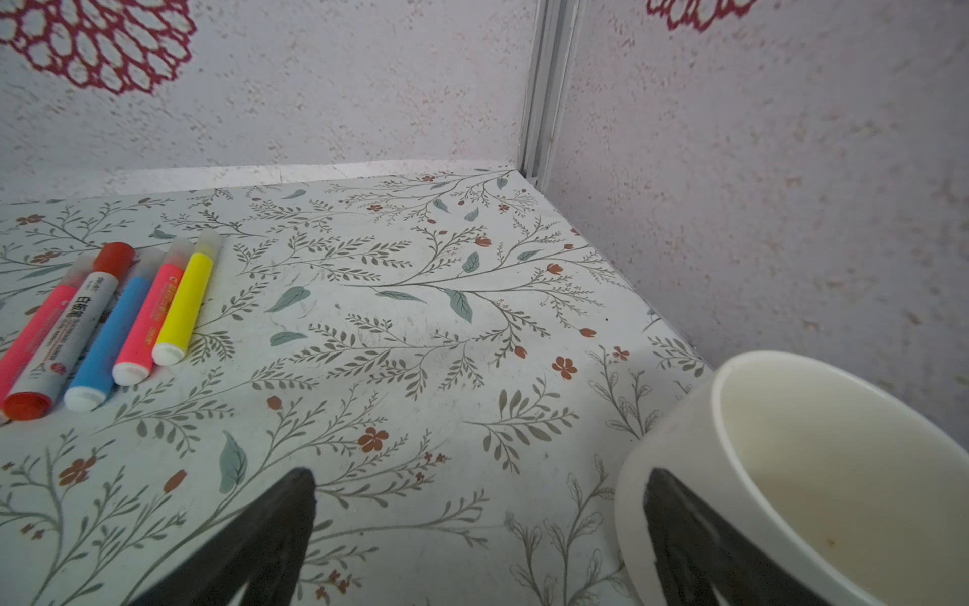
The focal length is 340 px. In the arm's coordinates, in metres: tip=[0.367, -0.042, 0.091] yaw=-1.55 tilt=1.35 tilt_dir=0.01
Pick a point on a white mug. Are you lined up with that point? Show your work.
White mug: pixel (819, 470)
Spot straight below the gripper: (470, 576)
Gap right in the image ~ 0.140 m
Gap up in the image ~ 0.021 m
Image right, in the arm's axes = (cos(yaw), sin(yaw)) = (cos(-1.55), sin(-1.55)) = (0.021, -1.000)
Image up, in the arm's axes = (-sin(yaw), cos(yaw)) = (1.000, 0.021)
Move = gap right * image right + gap up * image up = 0.140 * (0.021, -1.000) + 0.021 * (1.000, 0.021) = (0.024, -0.140) m
New position = tip + move = (0.367, -0.042) + (0.024, -0.140) = (0.391, -0.182) m
Distance to move = sqrt(0.024**2 + (-0.140)**2) = 0.142 m
Lined up (within 0.02 m)? 0.142 >= 0.02, so no
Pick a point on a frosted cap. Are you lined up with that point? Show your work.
Frosted cap: pixel (210, 241)
Spot straight below the gripper: (470, 576)
Gap right in the image ~ -0.233 m
Gap up in the image ~ 0.221 m
Image right, in the arm's axes = (cos(yaw), sin(yaw)) = (cos(-1.55), sin(-1.55)) = (0.021, -1.000)
Image up, in the arm's axes = (-sin(yaw), cos(yaw)) = (1.000, 0.021)
Move = gap right * image right + gap up * image up = -0.233 * (0.021, -1.000) + 0.221 * (1.000, 0.021) = (0.216, 0.238) m
New position = tip + move = (0.367, -0.042) + (0.216, 0.238) = (0.583, 0.196) m
Distance to move = sqrt(0.216**2 + 0.238**2) = 0.321 m
Lined up (within 0.02 m)? 0.321 >= 0.02, so no
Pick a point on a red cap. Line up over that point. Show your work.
Red cap: pixel (116, 257)
Spot straight below the gripper: (470, 576)
Gap right in the image ~ -0.273 m
Gap up in the image ~ 0.179 m
Image right, in the arm's axes = (cos(yaw), sin(yaw)) = (cos(-1.55), sin(-1.55)) = (0.021, -1.000)
Image up, in the arm's axes = (-sin(yaw), cos(yaw)) = (1.000, 0.021)
Move = gap right * image right + gap up * image up = -0.273 * (0.021, -1.000) + 0.179 * (1.000, 0.021) = (0.173, 0.277) m
New position = tip + move = (0.367, -0.042) + (0.173, 0.277) = (0.540, 0.235) m
Distance to move = sqrt(0.173**2 + 0.277**2) = 0.327 m
Lined up before the move (within 0.02 m)? 0.327 >= 0.02, so no
